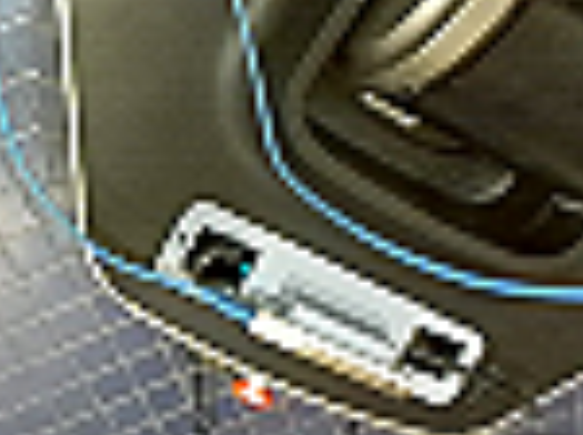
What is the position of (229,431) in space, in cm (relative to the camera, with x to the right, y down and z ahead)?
(-8.4, 28.4, 93.5)

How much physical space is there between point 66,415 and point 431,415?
0.53m

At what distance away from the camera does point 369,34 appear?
344mm

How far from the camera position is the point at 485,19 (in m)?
0.31

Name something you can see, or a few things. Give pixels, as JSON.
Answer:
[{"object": "blue cable", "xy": [136, 267]}]

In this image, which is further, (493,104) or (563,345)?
(563,345)

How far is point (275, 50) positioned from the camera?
372mm

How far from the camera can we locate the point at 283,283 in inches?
16.73

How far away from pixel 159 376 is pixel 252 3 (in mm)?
608

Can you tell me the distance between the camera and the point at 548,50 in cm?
32.8

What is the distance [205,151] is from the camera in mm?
387

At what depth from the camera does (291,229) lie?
41.9 cm

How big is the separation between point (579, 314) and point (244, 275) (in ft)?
0.76

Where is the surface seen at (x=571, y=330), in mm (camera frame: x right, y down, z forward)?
(179, 74, 510)

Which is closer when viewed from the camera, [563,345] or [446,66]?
[446,66]

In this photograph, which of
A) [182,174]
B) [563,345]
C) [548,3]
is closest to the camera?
[548,3]

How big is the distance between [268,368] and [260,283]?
57 mm

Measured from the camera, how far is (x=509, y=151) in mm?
373
